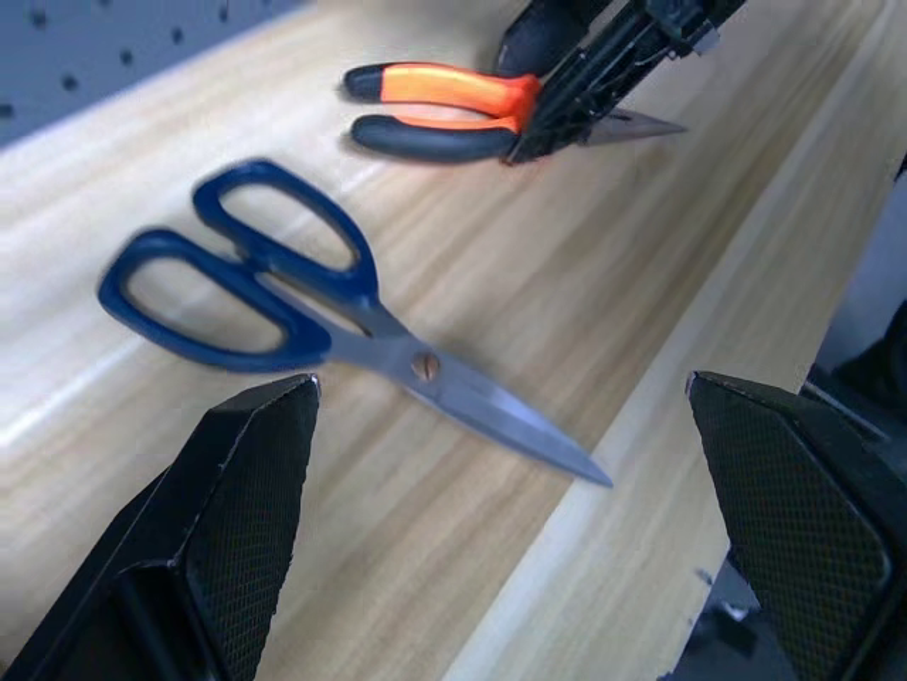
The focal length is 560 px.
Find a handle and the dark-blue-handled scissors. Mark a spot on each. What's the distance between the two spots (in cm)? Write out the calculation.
Handle: pixel (306, 341), depth ≈ 18.8 cm
Dark-blue-handled scissors: pixel (432, 375), depth ≈ 18.9 cm
Gap in the image plane ≈ 4.4 cm
Depth gap = 18.9 − 18.8 = 0.1 cm
Total distance = √(gap in the image plane² + depth gap²) = √(4.4² + 0.1²) = 4.4 cm
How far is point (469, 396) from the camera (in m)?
0.19
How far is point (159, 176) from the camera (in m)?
0.22
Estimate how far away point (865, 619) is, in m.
0.06
